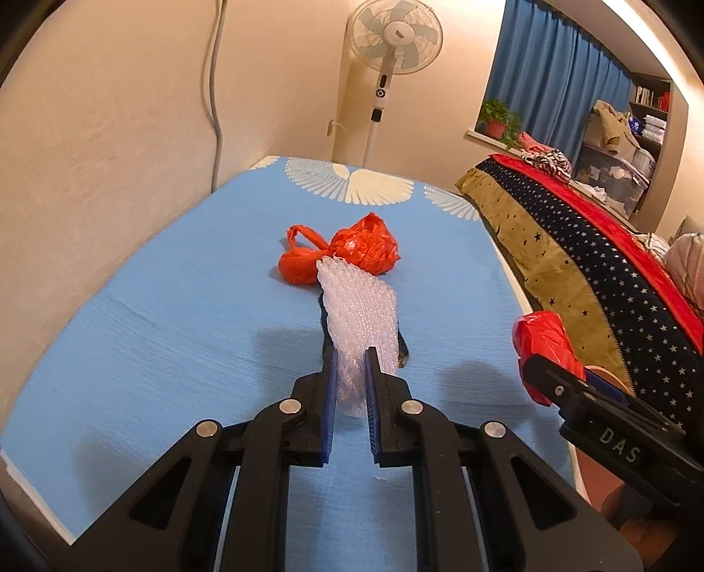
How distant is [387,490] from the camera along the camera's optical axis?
5.04 inches

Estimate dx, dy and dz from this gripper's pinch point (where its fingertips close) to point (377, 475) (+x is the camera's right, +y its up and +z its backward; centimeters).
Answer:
(1.6, -7.9, -0.5)

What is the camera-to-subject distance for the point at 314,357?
19.9 centimetres

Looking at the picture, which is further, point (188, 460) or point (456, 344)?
point (456, 344)

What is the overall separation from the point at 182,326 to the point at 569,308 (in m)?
0.637

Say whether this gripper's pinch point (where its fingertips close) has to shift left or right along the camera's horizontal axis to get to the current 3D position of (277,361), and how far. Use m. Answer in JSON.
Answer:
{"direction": "left", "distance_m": 0.054}

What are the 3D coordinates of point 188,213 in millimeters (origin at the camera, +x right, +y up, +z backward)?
(-221, 101, -309)

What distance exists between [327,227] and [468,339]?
0.749ft

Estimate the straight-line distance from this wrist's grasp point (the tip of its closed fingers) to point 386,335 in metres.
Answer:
0.023

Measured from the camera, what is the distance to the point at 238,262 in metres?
0.265

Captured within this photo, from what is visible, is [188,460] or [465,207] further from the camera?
[465,207]

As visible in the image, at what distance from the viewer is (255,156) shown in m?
0.500

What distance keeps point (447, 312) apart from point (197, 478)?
25.9 cm

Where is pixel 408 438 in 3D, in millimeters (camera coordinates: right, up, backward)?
(16, -43, -68)

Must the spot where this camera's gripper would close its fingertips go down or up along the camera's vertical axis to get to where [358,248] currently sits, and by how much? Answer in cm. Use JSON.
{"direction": "up", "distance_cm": 6.9}

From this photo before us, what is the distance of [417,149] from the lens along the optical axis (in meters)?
1.418

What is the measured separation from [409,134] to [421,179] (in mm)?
295

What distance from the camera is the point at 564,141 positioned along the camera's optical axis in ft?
5.280

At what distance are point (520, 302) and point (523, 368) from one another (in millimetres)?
193

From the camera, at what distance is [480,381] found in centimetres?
20.2

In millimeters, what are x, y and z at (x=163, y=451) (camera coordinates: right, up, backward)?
(-115, -100, -113)

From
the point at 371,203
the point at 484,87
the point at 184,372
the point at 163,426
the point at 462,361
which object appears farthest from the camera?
the point at 484,87

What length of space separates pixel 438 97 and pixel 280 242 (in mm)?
1465

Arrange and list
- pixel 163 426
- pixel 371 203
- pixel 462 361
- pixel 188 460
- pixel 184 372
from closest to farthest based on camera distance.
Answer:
pixel 188 460 → pixel 163 426 → pixel 184 372 → pixel 462 361 → pixel 371 203

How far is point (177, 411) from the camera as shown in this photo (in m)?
0.137

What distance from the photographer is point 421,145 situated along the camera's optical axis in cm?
140.1

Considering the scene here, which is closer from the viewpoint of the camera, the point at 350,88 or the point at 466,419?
the point at 466,419
